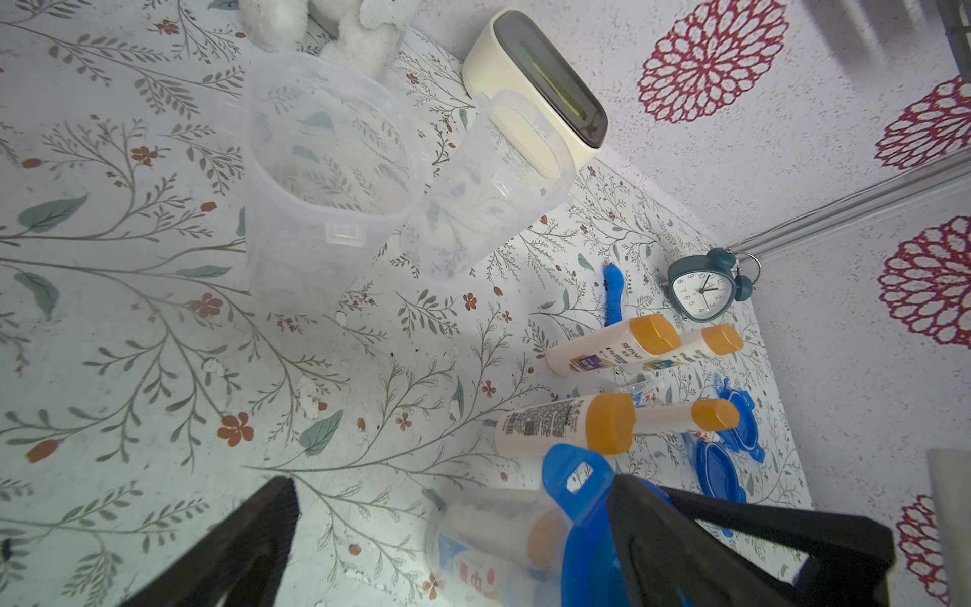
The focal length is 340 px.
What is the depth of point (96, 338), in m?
0.186
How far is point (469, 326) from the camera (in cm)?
31.5
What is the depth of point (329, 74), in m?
0.163
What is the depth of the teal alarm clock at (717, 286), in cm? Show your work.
Physical size ≈ 8.3 cm
Edges: (699, 255), (729, 305)
Apparent size = √((729 − 699)² + (305 − 255)²) = 58 px
Depth = focal length × physical size / apparent size = 340 × 8.3 / 58 = 48.7 cm
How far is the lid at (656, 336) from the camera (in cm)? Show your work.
Physical size ≈ 3.2 cm
Edges: (647, 315), (663, 353)
Apparent size = √((663 − 647)² + (353 − 315)²) = 41 px
Depth = focal length × physical size / apparent size = 340 × 3.2 / 41 = 26.5 cm
